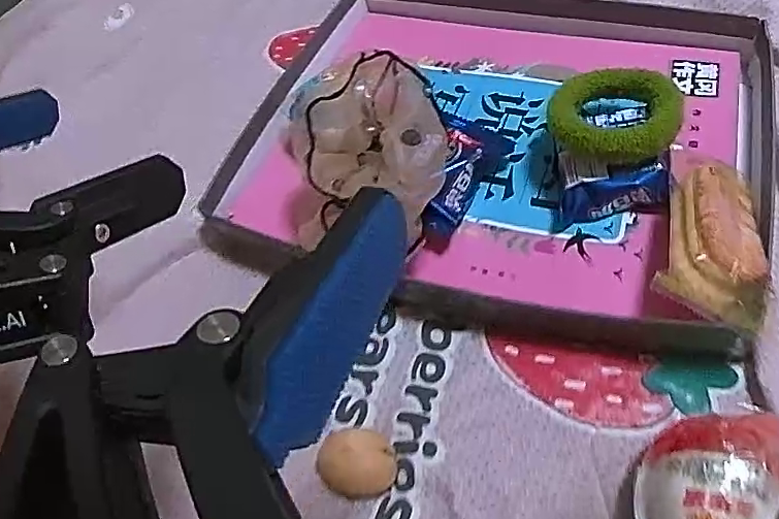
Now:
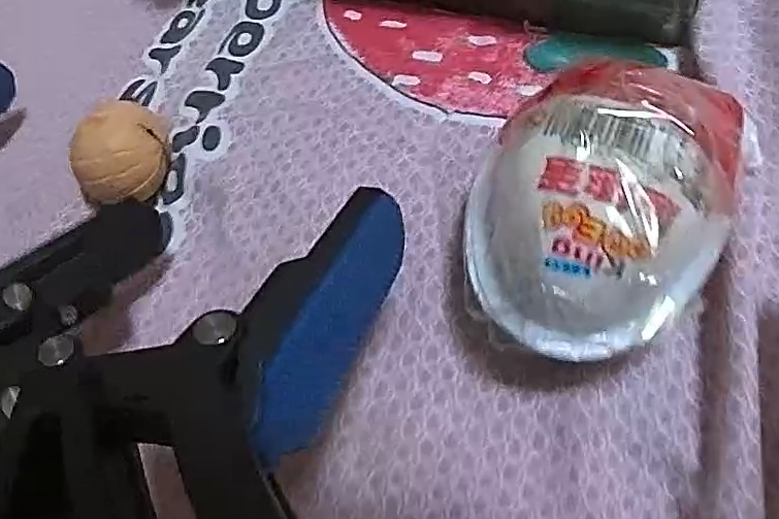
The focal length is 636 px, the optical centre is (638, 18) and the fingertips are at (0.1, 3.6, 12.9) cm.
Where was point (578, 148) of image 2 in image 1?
[702, 482]
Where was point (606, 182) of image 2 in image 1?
[719, 500]
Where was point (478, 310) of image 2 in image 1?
out of view
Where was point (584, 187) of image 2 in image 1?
[707, 503]
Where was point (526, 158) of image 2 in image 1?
[673, 487]
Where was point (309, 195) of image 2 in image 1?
[516, 490]
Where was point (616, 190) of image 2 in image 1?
[724, 503]
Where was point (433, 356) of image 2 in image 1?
out of view
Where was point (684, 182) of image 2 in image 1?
[758, 493]
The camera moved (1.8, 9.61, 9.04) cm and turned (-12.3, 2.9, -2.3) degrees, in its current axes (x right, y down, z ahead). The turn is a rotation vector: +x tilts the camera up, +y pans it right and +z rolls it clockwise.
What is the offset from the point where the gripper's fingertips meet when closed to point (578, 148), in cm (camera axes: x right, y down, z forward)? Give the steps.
Match in image 1: (702, 482)
Lens distortion: too large to triangulate
Estimated depth ~ 11.5 cm
Right of the camera = (x - centre x) * depth / focal length = (578 - 638) * 11.5 / 636 = -1.1 cm
Down from the camera = (y - centre y) * depth / focal length = (148 - 18) * 11.5 / 636 = 2.4 cm
Offset = (right, down, depth) - fingertips = (-1.1, 2.4, 11.5) - (0.1, 3.6, 12.9) = (-1.2, -1.2, -1.4) cm
Between the fingers? maybe
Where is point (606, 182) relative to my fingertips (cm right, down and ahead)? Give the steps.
Match in image 1: (719, 500)
Lens distortion: too large to triangulate
Estimated depth ~ 11.1 cm
Right of the camera = (x - centre x) * depth / focal length = (606 - 638) * 11.1 / 636 = -0.6 cm
Down from the camera = (y - centre y) * depth / focal length = (182 - 18) * 11.1 / 636 = 2.9 cm
Offset = (right, down, depth) - fingertips = (-0.6, 2.9, 11.1) - (0.1, 3.6, 12.9) = (-0.7, -0.7, -1.8) cm
Between the fingers? maybe
